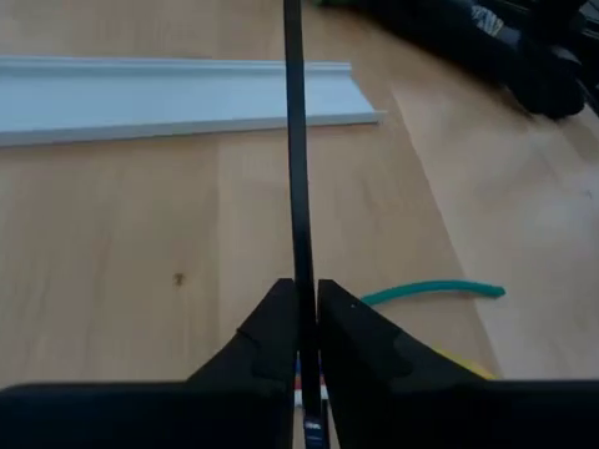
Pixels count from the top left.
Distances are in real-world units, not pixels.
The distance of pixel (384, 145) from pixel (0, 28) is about 23.0 cm.
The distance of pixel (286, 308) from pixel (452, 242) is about 16.6 cm.
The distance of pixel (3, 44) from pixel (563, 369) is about 32.5 cm.
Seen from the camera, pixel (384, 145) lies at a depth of 26.3 cm.
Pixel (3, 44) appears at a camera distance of 20.1 cm.
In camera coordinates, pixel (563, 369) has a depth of 19.8 cm.
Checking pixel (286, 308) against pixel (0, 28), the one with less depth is pixel (286, 308).
